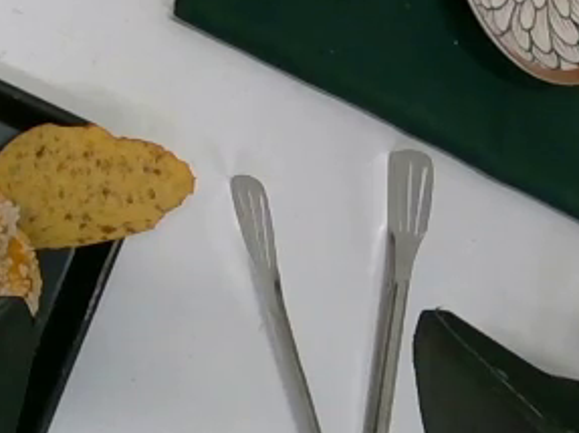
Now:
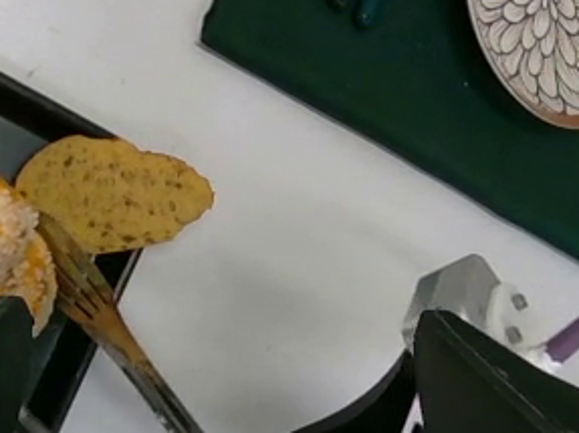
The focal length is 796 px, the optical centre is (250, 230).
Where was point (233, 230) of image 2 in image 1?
[218, 210]
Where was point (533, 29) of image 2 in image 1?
out of view
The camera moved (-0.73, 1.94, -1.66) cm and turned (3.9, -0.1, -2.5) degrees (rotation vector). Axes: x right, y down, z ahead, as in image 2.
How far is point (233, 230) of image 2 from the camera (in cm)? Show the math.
In image 1: (218, 210)
Lens distortion: small
Without the rotation = (218, 210) rotated by (-3.9, 0.1, 2.5) degrees = (219, 263)
Disparity in y = 263 − 230 = 33 px
Pixels from centre = 263 − 230 = 33 px
Depth = (focal length × move down − pixels from centre × move ahead) / disparity = (796 × 1.94 − 33 × (-1.66)) / 33 = (1544.24 − (-54.78)) / 33 = 1599.02 / 33 = 48.5 cm
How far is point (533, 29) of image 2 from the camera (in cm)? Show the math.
In image 1: out of view, so can't triangulate
Depth by eye ≈ 57.3 cm
